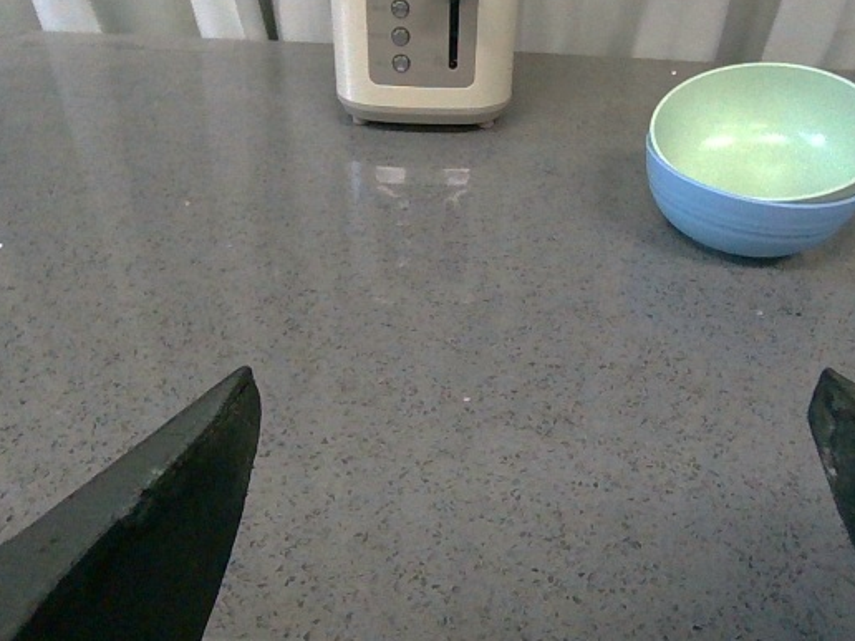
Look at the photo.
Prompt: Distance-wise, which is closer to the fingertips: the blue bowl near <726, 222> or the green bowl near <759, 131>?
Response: The blue bowl.

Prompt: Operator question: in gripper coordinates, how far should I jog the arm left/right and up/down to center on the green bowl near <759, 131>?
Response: Right: 0.195 m, down: 0.086 m.

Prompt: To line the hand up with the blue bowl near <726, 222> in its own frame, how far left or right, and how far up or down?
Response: Right: 0.138 m, down: 0.102 m.

